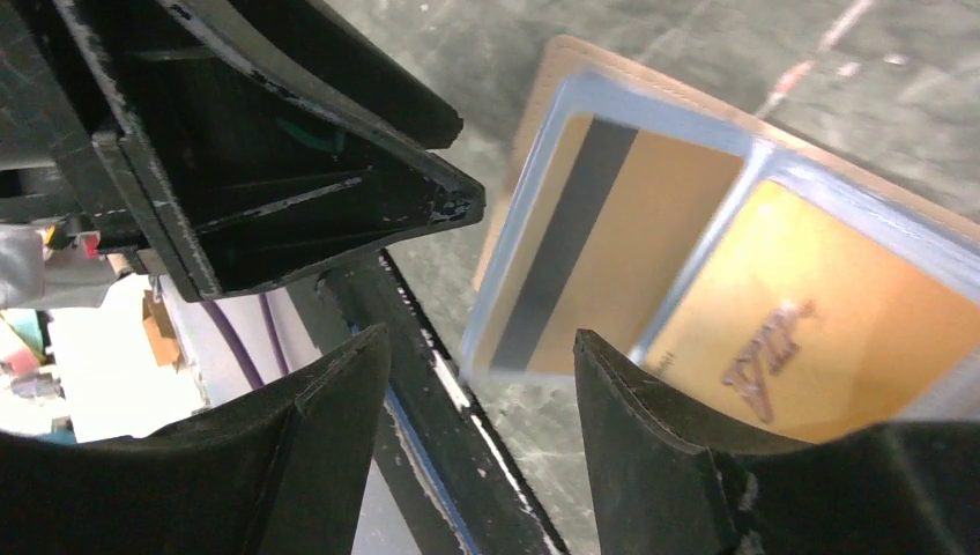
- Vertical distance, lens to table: 0.149 m.
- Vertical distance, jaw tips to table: 0.055 m.
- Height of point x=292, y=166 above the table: 0.094 m.
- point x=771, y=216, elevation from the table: 0.016 m.
